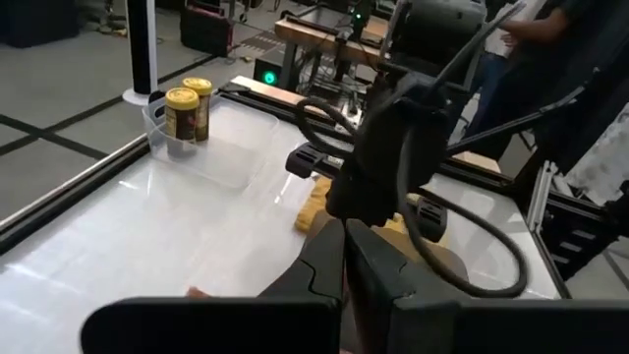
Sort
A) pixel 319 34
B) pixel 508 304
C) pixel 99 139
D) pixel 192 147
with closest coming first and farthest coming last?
pixel 508 304 → pixel 192 147 → pixel 319 34 → pixel 99 139

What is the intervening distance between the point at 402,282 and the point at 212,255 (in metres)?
0.389

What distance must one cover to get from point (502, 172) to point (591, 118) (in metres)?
0.232

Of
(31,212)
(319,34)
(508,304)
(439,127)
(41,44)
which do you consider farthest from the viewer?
(41,44)

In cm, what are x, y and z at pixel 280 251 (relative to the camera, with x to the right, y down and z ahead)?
(-5.1, 9.9, 44.5)

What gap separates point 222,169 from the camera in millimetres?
555

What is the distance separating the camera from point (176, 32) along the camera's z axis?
372.9cm

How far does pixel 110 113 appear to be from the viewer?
2205 millimetres

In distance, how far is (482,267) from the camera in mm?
517

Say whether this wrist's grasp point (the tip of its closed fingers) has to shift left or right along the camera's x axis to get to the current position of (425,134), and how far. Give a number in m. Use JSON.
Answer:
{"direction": "right", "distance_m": 0.062}

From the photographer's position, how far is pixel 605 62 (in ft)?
1.834

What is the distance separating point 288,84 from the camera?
2044mm

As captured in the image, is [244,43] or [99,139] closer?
[99,139]

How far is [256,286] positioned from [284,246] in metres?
0.079

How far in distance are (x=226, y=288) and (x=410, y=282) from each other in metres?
0.358

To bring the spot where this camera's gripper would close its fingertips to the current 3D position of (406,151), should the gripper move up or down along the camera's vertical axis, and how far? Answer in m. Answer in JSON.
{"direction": "up", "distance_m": 0.038}

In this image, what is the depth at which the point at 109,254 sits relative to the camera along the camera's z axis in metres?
0.378

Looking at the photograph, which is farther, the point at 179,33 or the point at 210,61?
the point at 179,33

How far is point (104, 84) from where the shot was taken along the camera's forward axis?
98.98 inches

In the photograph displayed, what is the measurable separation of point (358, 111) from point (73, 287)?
71.1 centimetres

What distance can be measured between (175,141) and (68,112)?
216.8cm

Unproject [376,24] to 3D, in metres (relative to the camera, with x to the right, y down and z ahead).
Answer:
(0.370, -0.961, 1.953)

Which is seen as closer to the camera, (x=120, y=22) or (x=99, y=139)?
(x=99, y=139)

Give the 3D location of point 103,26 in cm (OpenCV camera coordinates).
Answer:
(-236.0, -170.5, 348.5)

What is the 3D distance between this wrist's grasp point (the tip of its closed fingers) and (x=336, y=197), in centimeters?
17.7

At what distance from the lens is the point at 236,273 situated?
15.71 inches

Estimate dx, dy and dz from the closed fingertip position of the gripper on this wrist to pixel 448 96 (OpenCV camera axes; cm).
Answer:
(8.1, -7.7, 11.1)
